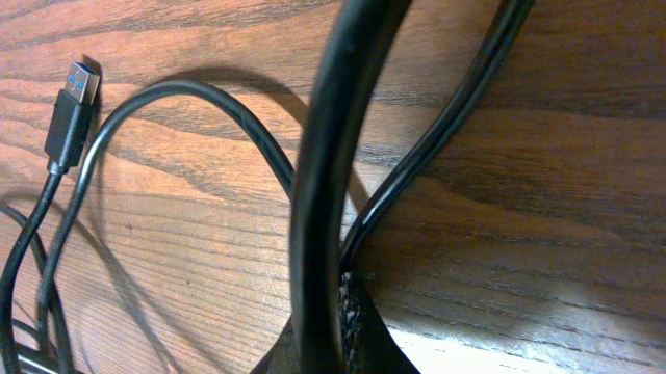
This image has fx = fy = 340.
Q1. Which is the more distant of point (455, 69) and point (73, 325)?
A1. Point (73, 325)

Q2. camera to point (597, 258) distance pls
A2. 7 centimeters

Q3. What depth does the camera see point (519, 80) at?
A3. 6 centimeters

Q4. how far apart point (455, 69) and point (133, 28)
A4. 10 centimeters

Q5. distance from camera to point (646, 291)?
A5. 6 centimeters

